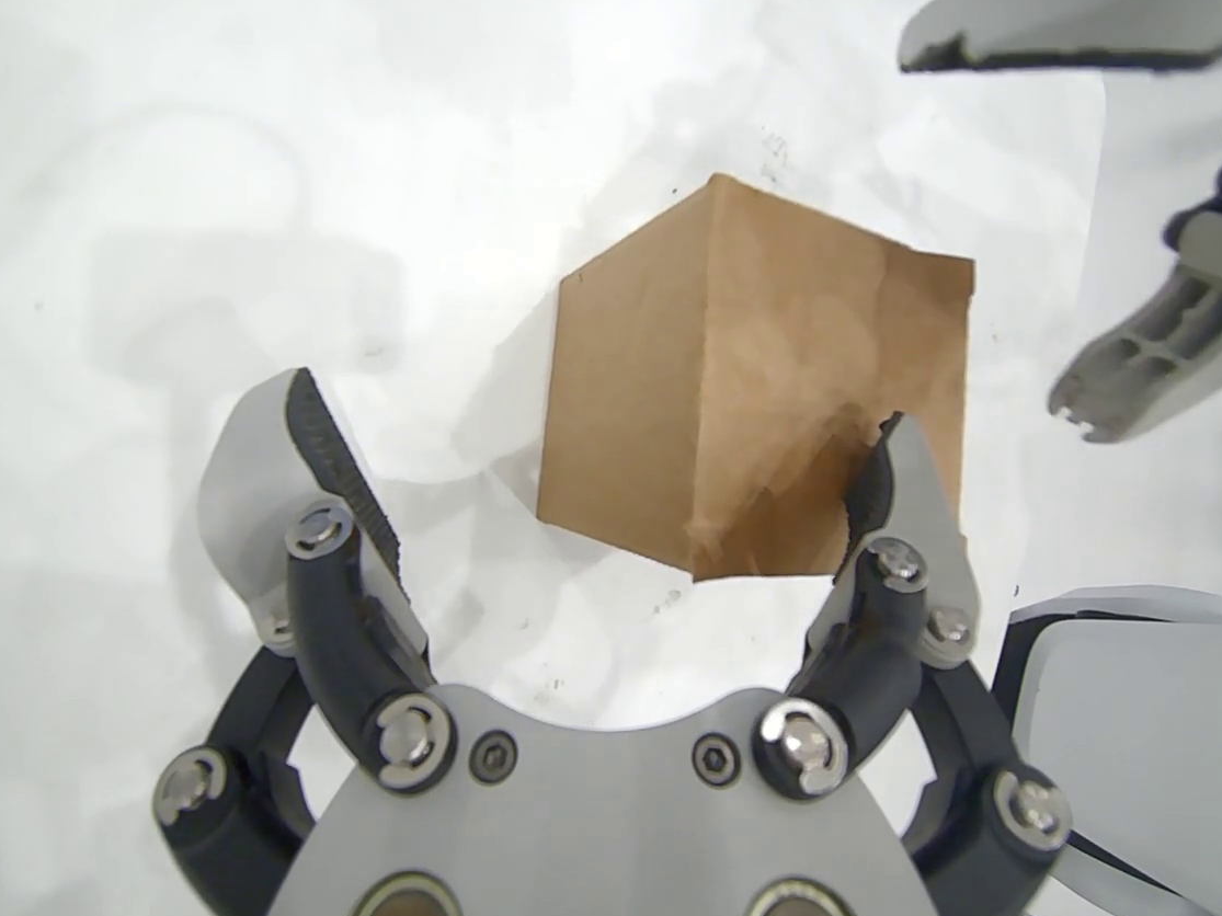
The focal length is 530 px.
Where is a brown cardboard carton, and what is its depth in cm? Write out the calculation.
Pixel: (735, 354)
Edge pixels: (740, 574), (779, 198)
Size in pixels = √((779 − 740)² + (574 − 198)²) = 378 px
True size ≈ 7.7 cm
Distance = focal length × true size ÷ size in pixels = 530 × 7.7 ÷ 378 = 10.8 cm
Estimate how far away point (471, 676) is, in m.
0.15
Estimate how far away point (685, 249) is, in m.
0.11
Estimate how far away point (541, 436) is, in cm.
16.9
